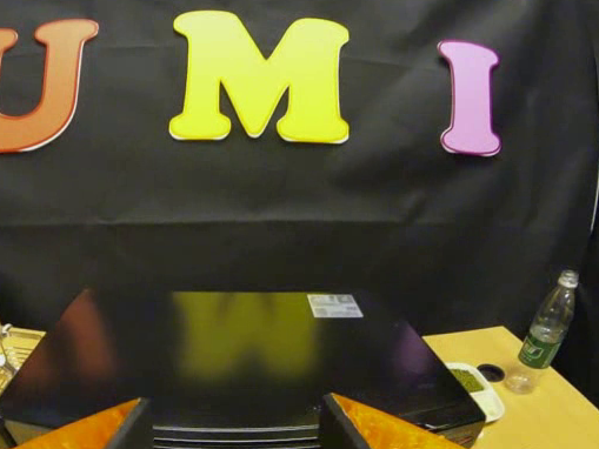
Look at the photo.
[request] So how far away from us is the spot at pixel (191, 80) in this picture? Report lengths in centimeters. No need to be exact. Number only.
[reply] 60
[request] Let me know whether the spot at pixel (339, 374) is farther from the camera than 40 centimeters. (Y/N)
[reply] N
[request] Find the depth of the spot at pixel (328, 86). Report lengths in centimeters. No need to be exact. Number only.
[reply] 66
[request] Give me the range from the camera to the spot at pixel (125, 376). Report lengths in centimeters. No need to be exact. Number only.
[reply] 20
